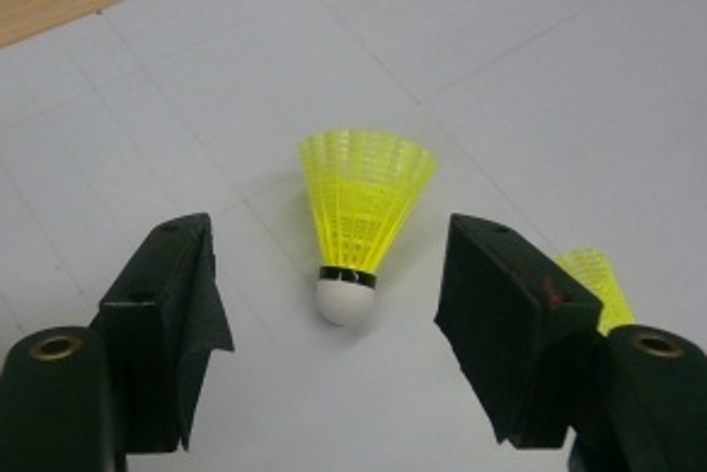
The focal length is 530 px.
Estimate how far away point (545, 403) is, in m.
0.085
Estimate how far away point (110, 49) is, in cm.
29.4
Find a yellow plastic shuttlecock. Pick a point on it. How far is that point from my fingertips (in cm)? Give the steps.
Where the fingertips would meet: pixel (326, 268), depth ≈ 10.8 cm
Yellow plastic shuttlecock: pixel (369, 168), depth ≈ 22.1 cm
Forward = object depth - fingertip depth = 22.1 - 10.8 = 11.3 cm
Right of the fingertips ≈ 2.3 cm
Down from the fingertips ≈ -4.7 cm
Total distance = sqrt(forward^2 + right^2 + down^2) = sqrt(11.3^2 + 2.3^2 + (-4.7)^2) = 12.5 cm
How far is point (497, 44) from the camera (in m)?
0.327
